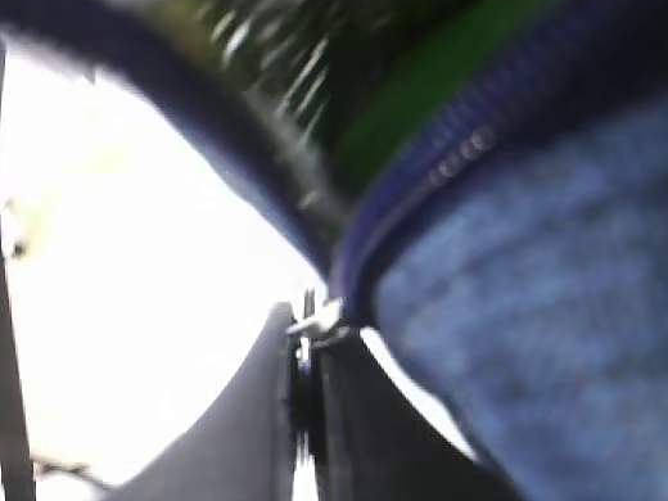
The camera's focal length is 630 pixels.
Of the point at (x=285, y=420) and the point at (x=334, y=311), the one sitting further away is the point at (x=334, y=311).
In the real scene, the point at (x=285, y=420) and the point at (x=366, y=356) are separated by 2 centimeters, point to point.
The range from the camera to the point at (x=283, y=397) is 9 centimeters.
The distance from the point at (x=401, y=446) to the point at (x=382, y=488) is 1 centimeter.
